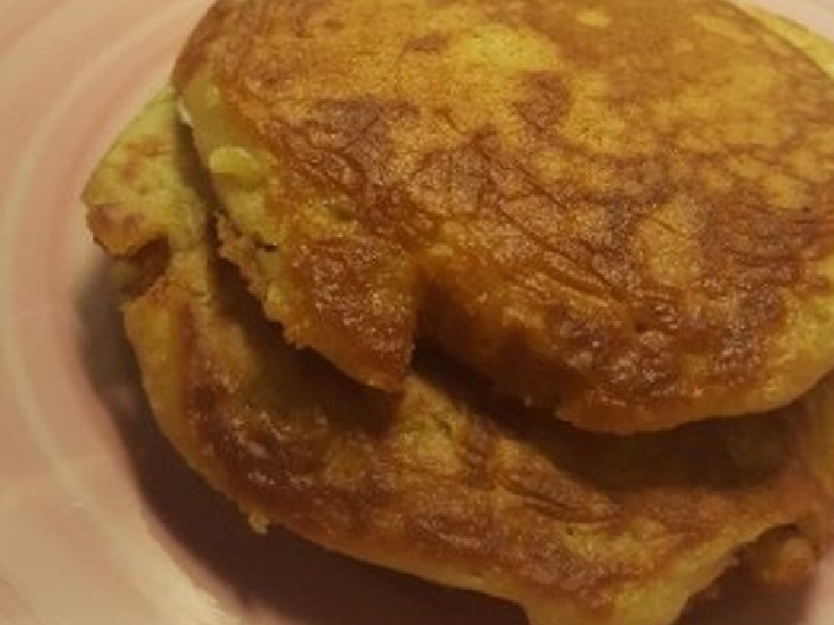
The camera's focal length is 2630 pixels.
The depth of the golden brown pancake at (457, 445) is 35.3 centimeters.
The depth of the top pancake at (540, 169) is 36.1 centimeters.
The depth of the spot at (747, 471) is 35.8 centimeters.
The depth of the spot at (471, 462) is 35.1 centimeters.
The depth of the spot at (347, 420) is 35.4 centimeters.
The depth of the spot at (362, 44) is 37.7 centimeters.
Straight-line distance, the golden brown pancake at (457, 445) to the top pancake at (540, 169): 3.9 centimeters.
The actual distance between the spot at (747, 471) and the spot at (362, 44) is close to 8.2 centimeters.
